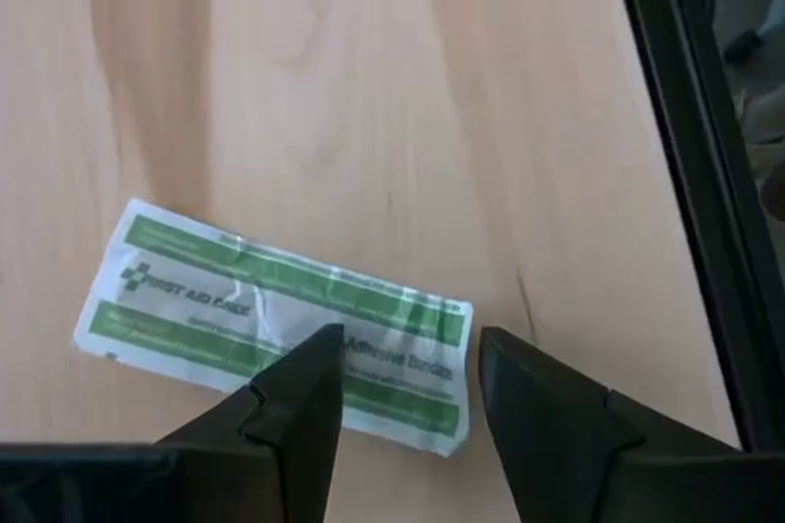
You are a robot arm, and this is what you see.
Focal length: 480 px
Looking through the back of a transparency of this image, is the narrow green-and-white strip packet at pixel 267,324 on the right or left of the black frame rail at pixel 708,224? right
Seen from the camera, is the motion right or left when the hand shifts sideways from where the black frame rail at pixel 708,224 is to where the narrow green-and-white strip packet at pixel 267,324 is? left
